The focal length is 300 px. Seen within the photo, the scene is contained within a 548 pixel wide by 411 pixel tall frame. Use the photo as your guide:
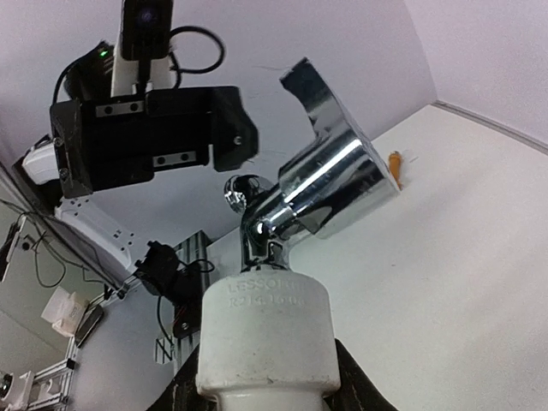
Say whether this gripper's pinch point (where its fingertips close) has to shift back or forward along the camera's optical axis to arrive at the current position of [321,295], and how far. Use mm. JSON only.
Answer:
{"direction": "back", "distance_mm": 22}

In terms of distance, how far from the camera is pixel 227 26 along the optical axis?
0.532 metres

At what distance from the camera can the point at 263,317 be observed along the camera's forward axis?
0.207 feet

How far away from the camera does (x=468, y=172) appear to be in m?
0.460

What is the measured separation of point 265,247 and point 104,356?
0.772 m

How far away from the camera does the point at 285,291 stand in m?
0.068

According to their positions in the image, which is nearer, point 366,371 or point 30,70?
point 366,371

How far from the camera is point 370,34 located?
59.7cm

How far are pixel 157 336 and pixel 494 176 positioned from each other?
0.745m

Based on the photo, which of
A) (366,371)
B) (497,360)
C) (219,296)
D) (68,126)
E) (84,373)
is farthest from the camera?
(84,373)

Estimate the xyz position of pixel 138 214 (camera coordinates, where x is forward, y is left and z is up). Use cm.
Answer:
(70.0, 32.8, -2.1)

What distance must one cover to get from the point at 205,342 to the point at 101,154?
7.35 inches

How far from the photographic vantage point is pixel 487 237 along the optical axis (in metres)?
0.357

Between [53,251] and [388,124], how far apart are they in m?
1.018

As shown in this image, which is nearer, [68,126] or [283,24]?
[68,126]

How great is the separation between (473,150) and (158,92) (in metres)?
0.579

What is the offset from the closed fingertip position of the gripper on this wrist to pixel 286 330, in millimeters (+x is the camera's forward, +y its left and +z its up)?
(-33, -2, 24)

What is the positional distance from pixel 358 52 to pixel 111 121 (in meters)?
0.614

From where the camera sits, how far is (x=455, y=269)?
35.9 centimetres

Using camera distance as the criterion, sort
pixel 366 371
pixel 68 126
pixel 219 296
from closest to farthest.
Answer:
pixel 219 296, pixel 68 126, pixel 366 371

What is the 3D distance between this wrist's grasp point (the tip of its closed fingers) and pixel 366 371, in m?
0.312

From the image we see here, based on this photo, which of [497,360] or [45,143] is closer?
[497,360]

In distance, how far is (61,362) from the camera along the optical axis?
0.645m

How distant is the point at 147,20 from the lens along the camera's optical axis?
165 millimetres

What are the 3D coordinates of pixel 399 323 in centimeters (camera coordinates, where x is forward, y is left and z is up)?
(35.2, -17.9, -15.9)

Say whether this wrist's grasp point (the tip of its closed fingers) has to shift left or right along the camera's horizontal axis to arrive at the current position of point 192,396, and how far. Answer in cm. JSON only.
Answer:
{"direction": "left", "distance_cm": 2.2}

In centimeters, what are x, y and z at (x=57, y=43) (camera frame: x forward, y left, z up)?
(45.1, 44.7, 34.7)
